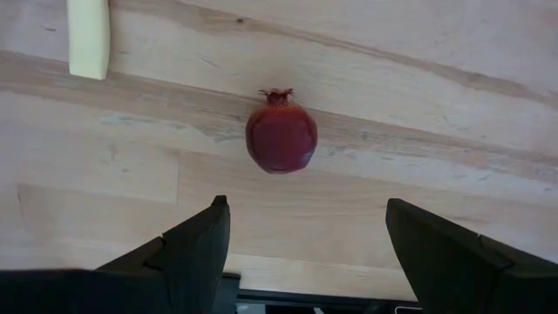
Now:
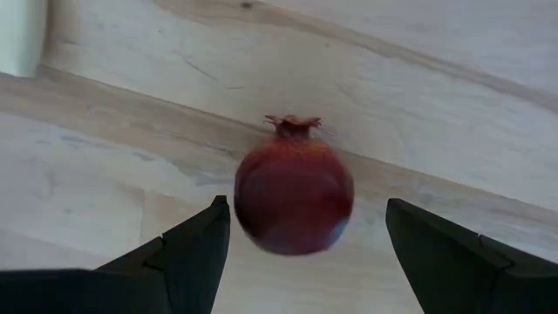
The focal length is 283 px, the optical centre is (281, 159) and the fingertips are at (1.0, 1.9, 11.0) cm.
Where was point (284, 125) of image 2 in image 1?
[272, 94]
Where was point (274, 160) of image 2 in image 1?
[269, 115]
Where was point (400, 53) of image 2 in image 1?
[338, 43]
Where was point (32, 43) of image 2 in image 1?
[105, 56]
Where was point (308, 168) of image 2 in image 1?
[289, 118]
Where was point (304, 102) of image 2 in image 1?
[281, 79]
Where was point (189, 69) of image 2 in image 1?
[205, 64]
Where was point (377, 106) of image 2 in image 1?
[327, 78]
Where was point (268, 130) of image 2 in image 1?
[261, 99]
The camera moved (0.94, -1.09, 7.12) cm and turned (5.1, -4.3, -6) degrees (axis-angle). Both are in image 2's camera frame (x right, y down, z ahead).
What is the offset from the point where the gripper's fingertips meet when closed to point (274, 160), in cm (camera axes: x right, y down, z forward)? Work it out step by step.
Match in image 1: (269, 115)
Lens distortion: small, but the point shifts too little to triangulate reliably
Estimated depth ≈ 9.6 cm
Right of the camera = (x - centre x) × depth / focal length = (274 - 281) × 9.6 / 283 = -0.2 cm
Down from the camera = (y - centre y) × depth / focal length = (160 - 159) × 9.6 / 283 = 0.0 cm
Offset = (right, down, depth) - fingertips = (-0.2, 0.0, 9.6) - (1.0, 1.9, 11.0) = (-1.2, -1.9, -1.4) cm
Is that point where the fingertips would close? no
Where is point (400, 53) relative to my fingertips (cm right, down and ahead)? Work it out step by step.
Match in image 1: (338, 43)
Lens distortion: small
With the camera's turn undone = (338, 43) rotated by (-5.1, 4.3, 6) degrees = (369, 77)
Parallax in x = 369 - 400 = -31 px
Pixels from centre = 369 - 281 = 88 px
Depth = (focal length × move right - pixels from centre × move ahead) / parallax = (283 × 0.94 - 88 × 7.12) / (-31) = (266.02 - 626.56) / (-31) = -360.54 / (-31) = 11.6 cm
Right of the camera = (x - centre x) × depth / focal length = (400 - 281) × 11.6 / 283 = 4.9 cm
Down from the camera = (y - centre y) × depth / focal length = (53 - 159) × 11.6 / 283 = -4.3 cm
Offset = (right, down, depth) - fingertips = (4.9, -4.3, 11.6) - (1.0, 1.9, 11.0) = (3.9, -6.2, 0.6) cm
Is that point where the fingertips would close? no
